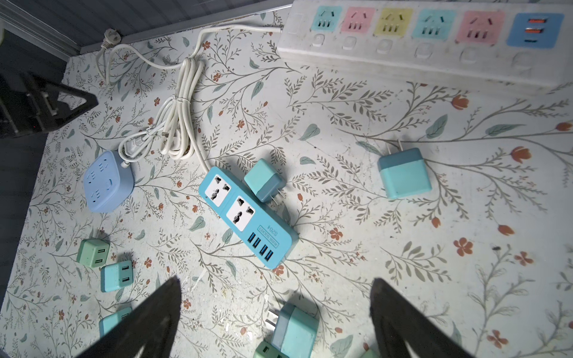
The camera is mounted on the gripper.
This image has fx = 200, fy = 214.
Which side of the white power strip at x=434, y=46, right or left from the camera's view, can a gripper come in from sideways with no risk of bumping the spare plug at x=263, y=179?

Right.

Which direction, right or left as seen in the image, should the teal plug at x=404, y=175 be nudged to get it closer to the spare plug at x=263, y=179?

Left.

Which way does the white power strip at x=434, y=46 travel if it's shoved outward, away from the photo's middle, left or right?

Right.

